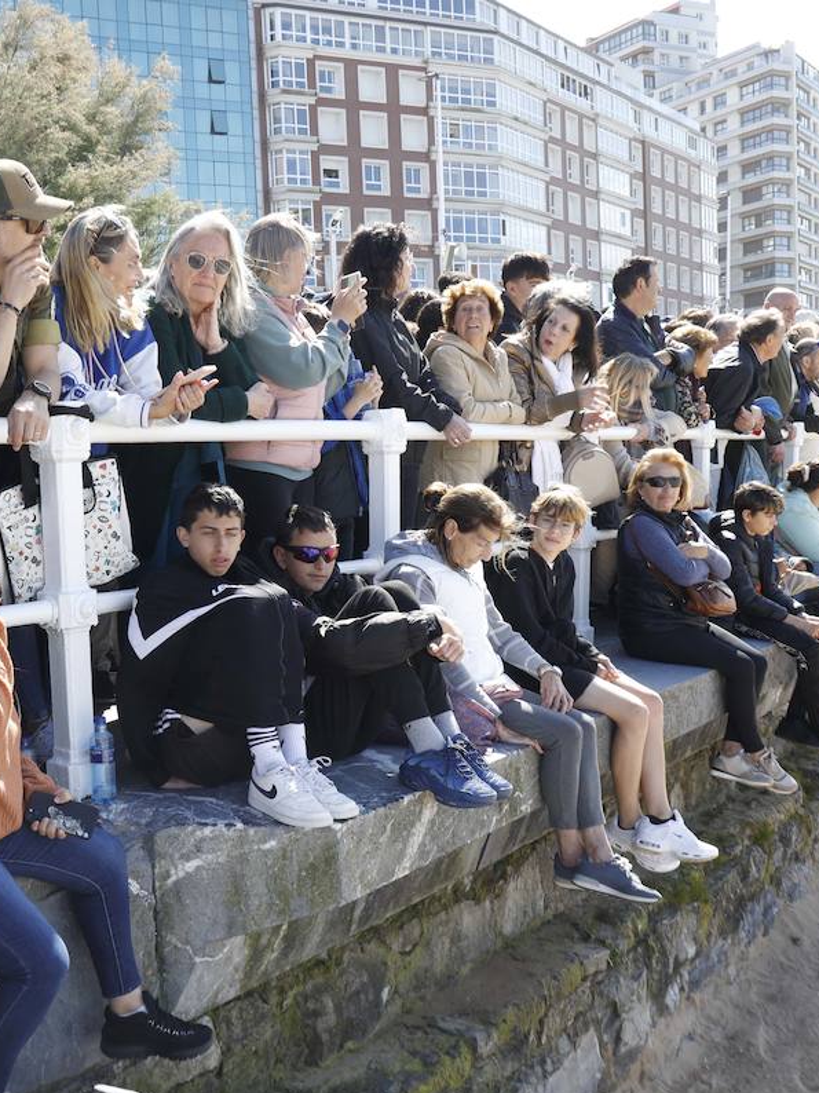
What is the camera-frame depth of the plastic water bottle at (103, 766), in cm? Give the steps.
Opposite edges: (101, 714), (104, 807)
Real size across the line of sight ≈ 25.9 cm
Size in the image = √((104 - 101)² + (807 - 714)²) = 93 px
Focal length ≈ 1220 px
Depth = focal length × real size / size in the image = 1220 × 25.9 / 93 = 339.8 cm
